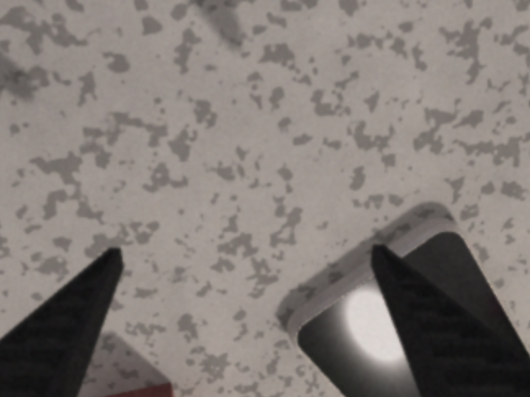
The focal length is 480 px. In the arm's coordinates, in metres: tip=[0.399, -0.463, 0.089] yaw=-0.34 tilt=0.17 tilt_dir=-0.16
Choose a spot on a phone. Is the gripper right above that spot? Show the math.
Phone: at (368, 340)
Going straight down, the gripper lands at: (224, 188)
Offset right in the picture ≈ 0.054 m
Offset up in the picture ≈ -0.065 m
Picture right, in the arm's axes = (cos(yaw), sin(yaw)) = (cos(-0.34), sin(-0.34)) = (0.943, -0.333)
Picture up, in the arm's axes = (-sin(yaw), cos(yaw)) = (0.333, 0.943)
Move = offset right × picture right + offset up × picture up = 0.054 × (0.943, -0.333) + (-0.065) × (0.333, 0.943) = (0.029, -0.079) m
Target = tip + move = (0.399, -0.463) + (0.029, -0.079) = (0.428, -0.542) m
Length of the move = √(0.029² + (-0.079)²) = 0.084 m
Lined up (within 0.02 m)? 0.084 ≥ 0.02, so no
